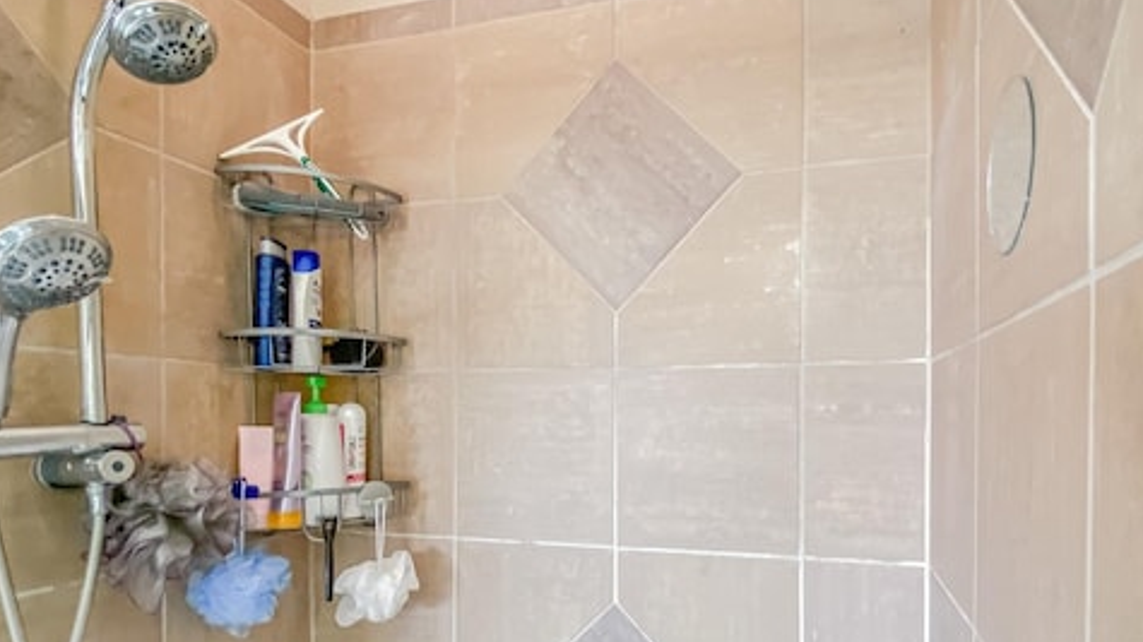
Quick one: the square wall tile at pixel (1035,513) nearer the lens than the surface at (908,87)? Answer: yes
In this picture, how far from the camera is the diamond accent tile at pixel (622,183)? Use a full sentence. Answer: Along the camera's viewing axis, the diamond accent tile at pixel (622,183) is 119.2 cm out.
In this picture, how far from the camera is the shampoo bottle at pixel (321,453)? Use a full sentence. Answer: The depth of the shampoo bottle at pixel (321,453) is 118.7 cm.
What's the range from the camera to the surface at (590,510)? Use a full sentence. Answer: In camera coordinates, the surface at (590,510) has a depth of 122.0 cm.
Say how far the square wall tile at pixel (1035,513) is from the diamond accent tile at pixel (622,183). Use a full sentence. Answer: The square wall tile at pixel (1035,513) and the diamond accent tile at pixel (622,183) are 77.5 cm apart.
